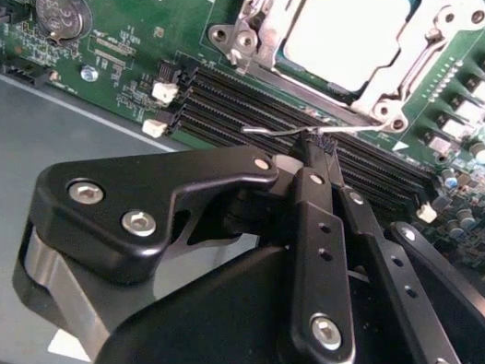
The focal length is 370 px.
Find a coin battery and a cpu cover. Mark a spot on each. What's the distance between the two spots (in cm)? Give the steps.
Coin battery: pixel (56, 12), depth ≈ 15.7 cm
Cpu cover: pixel (268, 12), depth ≈ 14.9 cm
Difference across the image ≈ 9.3 cm
Depth difference = 15.7 - 14.9 = 0.8 cm
Total distance = √(difference across the image² + depth difference²) = √(9.3² + 0.8²) = 9.3 cm
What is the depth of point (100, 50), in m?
0.171
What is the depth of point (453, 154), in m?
0.187
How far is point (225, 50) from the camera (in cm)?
16.4
